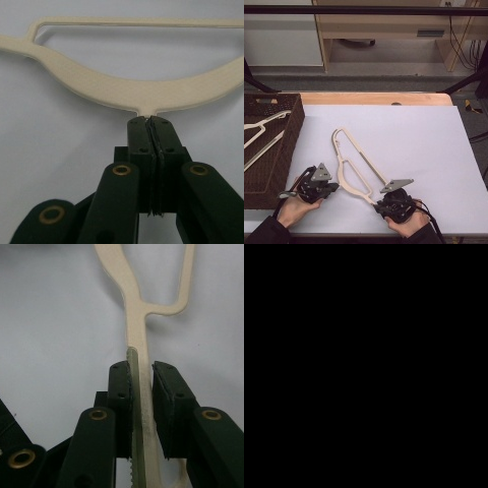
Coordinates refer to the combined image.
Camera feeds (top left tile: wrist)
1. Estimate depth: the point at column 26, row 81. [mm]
140
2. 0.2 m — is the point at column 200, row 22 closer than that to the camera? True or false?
True
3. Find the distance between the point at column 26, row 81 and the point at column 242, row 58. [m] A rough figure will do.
0.13
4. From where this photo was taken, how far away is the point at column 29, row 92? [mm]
137
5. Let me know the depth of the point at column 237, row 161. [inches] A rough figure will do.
5
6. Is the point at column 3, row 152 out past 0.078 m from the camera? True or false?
True
